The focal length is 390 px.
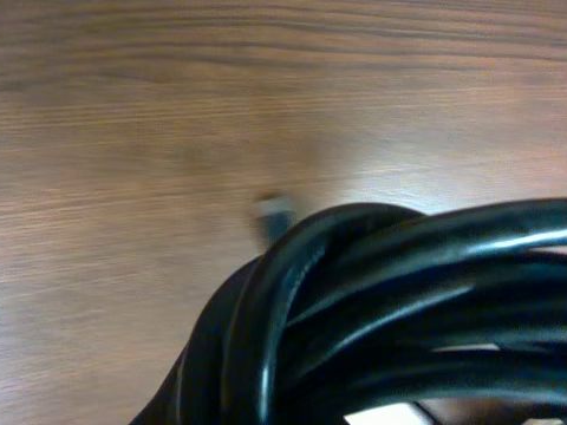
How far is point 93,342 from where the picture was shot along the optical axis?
0.735ft

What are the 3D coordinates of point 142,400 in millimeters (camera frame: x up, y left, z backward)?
(-124, 93, -244)

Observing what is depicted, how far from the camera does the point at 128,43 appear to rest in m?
0.195

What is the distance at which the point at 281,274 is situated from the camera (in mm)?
72

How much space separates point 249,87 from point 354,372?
18.3 cm

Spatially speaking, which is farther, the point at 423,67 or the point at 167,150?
the point at 423,67

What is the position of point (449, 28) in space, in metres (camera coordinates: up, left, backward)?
(0.121, -0.108, -0.261)

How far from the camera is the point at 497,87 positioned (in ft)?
0.938

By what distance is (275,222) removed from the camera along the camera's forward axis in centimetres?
24.9

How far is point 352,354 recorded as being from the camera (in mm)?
78

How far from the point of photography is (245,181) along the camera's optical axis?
235 mm

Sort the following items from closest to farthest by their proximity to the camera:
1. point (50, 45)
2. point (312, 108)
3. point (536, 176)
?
point (50, 45)
point (312, 108)
point (536, 176)

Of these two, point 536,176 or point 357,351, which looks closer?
point 357,351

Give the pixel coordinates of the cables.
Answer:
(427,308)

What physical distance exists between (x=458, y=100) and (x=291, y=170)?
13.2cm

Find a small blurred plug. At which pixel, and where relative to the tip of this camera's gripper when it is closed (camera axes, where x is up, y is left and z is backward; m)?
[275, 215], offset (0.032, -0.004, -0.153)

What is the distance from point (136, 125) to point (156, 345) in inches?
5.40

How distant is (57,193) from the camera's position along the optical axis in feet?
0.652

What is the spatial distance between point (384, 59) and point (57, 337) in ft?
0.867
